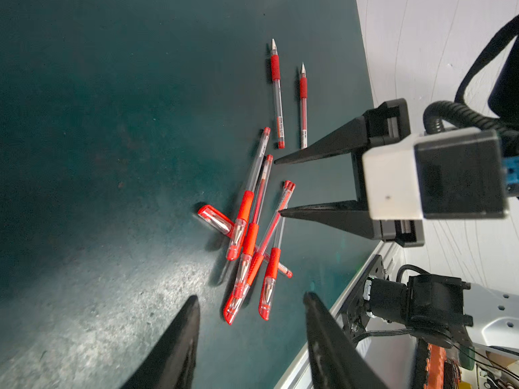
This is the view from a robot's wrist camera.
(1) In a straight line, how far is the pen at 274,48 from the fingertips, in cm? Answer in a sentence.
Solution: Measured at the fingertips, my distance to the pen at 274,48 is 29.2 cm.
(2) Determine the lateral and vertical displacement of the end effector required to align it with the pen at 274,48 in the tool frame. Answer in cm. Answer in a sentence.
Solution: It's 2.9 cm right and 10.1 cm up in the gripper's frame.
